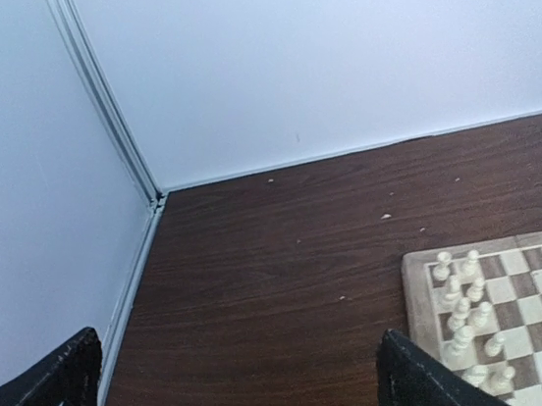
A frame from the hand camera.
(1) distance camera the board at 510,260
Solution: Estimated at 26.6 centimeters.
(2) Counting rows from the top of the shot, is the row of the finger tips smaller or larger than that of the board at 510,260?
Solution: The row number is larger for the finger tips.
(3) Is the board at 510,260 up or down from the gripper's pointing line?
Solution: Shift down.
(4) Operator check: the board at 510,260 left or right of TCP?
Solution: Right, I think.
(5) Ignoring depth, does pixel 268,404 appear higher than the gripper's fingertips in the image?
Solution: No.
